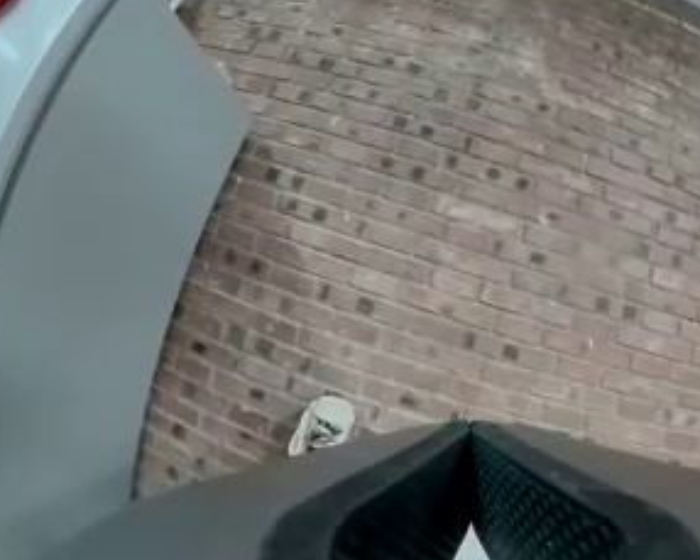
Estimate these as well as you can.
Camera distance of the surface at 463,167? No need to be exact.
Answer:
Maybe 85 cm.
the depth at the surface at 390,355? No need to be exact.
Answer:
84 cm or so.
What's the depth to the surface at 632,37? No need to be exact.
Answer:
78 cm.
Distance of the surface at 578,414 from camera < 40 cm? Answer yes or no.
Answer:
no
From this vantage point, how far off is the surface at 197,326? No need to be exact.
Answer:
It's roughly 95 cm from the lens.
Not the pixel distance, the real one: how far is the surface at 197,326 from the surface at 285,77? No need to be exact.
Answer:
Roughly 70 cm.
